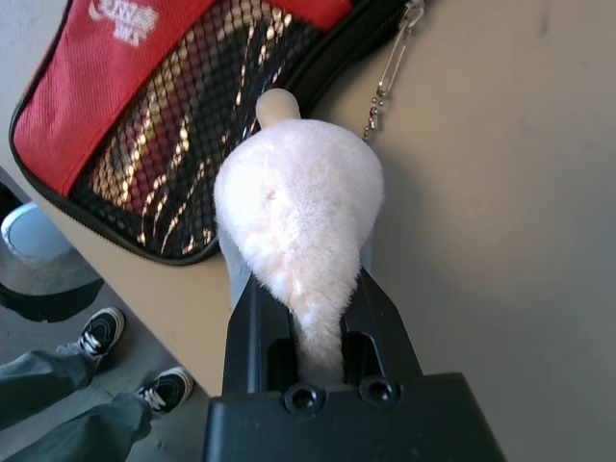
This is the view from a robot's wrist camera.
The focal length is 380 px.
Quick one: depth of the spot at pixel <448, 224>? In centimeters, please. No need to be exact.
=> 18
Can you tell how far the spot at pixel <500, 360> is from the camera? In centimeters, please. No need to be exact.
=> 18
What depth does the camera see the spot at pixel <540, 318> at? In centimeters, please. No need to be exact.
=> 17
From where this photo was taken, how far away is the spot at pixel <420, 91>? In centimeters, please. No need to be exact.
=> 17
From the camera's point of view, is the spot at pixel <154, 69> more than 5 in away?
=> Yes
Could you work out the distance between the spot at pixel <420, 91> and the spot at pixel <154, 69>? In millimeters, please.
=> 129
